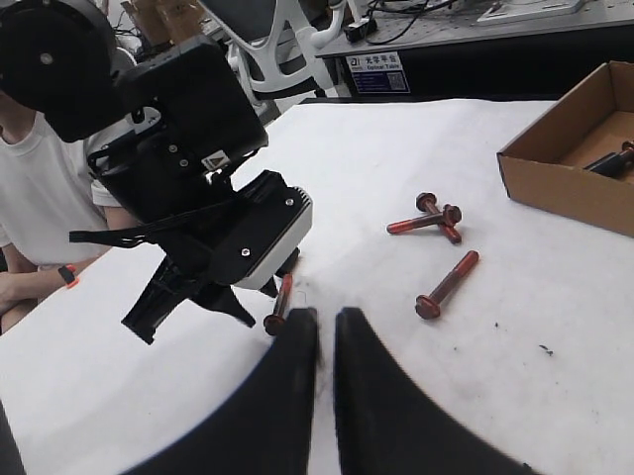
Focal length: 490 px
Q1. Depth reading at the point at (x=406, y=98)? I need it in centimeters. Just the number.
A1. 75.7

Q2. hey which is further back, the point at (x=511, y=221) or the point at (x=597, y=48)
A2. point at (x=597, y=48)

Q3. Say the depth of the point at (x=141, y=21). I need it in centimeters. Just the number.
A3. 256.5

